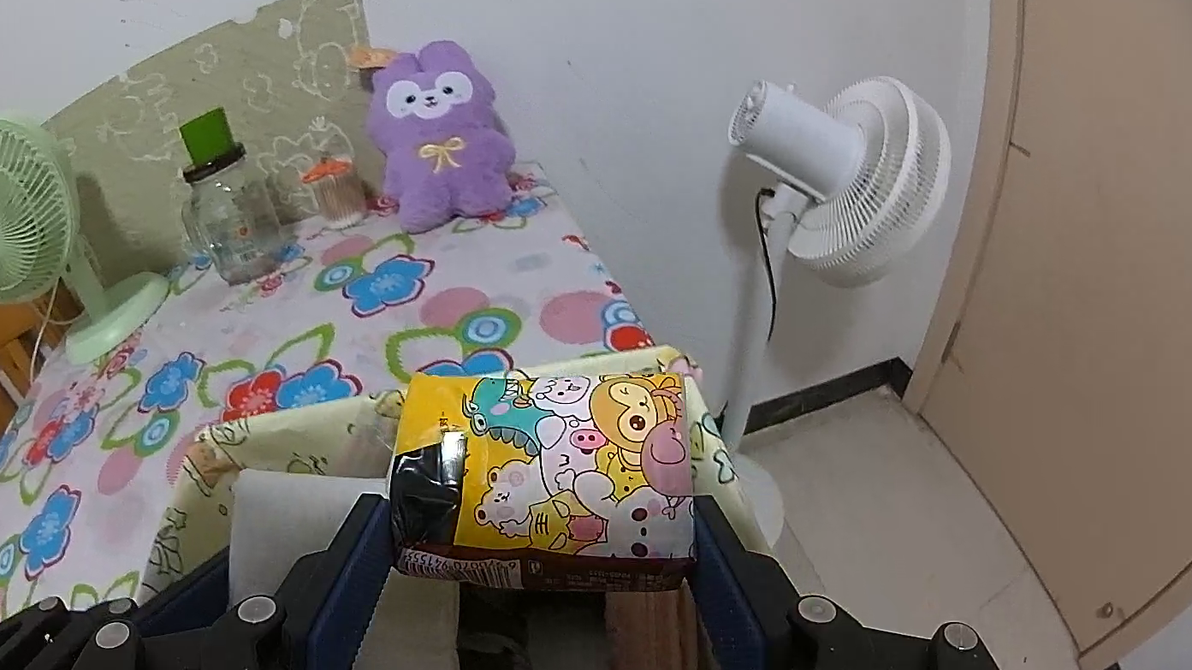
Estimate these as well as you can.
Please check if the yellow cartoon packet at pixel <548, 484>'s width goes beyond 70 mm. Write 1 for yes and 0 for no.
0
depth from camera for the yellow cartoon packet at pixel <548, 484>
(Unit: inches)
4.3 in
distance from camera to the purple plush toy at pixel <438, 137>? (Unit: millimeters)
472 mm
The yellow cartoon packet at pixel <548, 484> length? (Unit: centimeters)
6.8 cm
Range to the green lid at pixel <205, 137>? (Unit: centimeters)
40.4 cm
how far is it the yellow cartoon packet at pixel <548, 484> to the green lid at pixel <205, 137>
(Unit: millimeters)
506 mm
